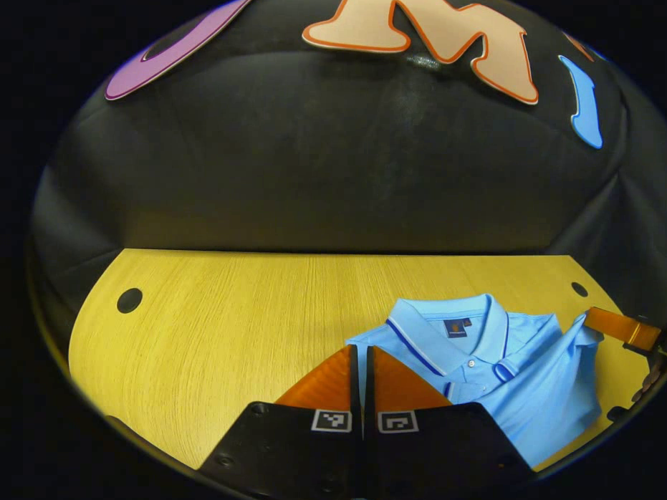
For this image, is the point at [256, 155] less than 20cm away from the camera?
no

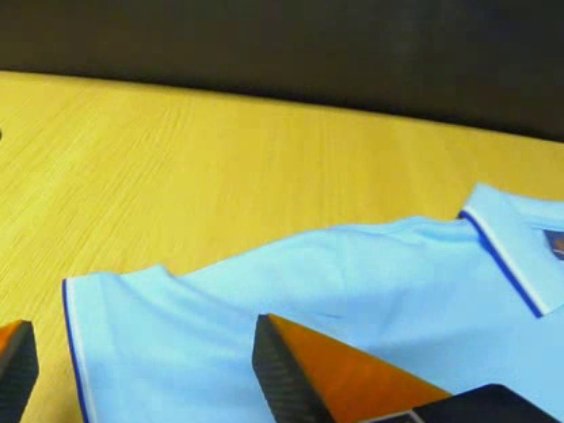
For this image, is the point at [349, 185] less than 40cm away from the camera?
yes

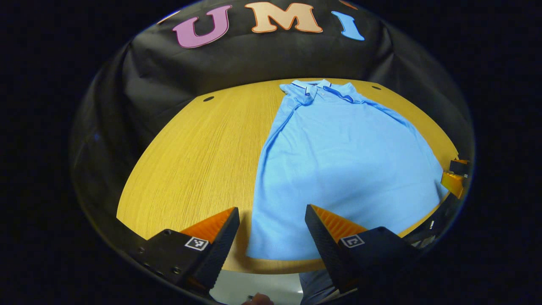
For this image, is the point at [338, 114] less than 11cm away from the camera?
no

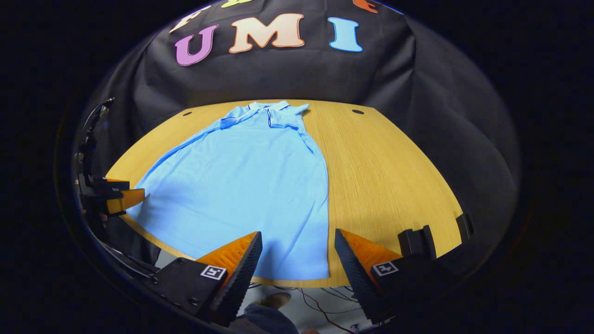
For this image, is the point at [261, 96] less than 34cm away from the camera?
no

